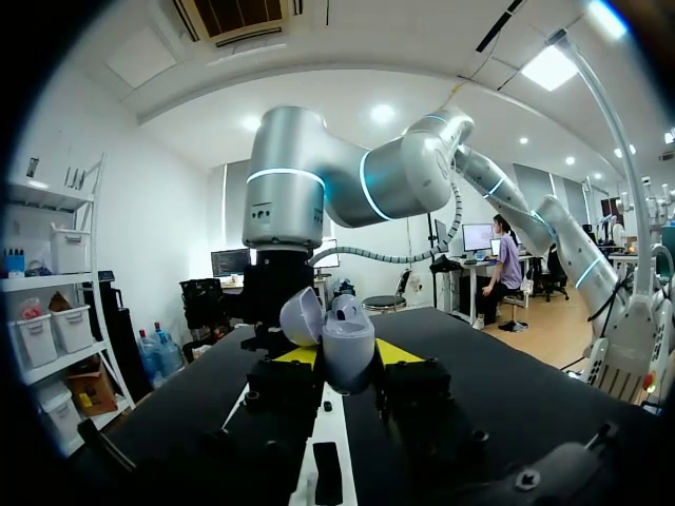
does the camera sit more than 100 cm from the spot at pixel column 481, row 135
yep

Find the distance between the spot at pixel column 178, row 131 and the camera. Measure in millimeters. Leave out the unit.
1620

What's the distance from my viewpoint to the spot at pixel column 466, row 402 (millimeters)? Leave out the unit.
217

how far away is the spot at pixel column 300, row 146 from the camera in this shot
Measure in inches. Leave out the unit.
8.8

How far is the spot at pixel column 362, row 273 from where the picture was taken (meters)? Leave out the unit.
2.977

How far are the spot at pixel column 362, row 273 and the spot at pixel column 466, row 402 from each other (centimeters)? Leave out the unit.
276.0

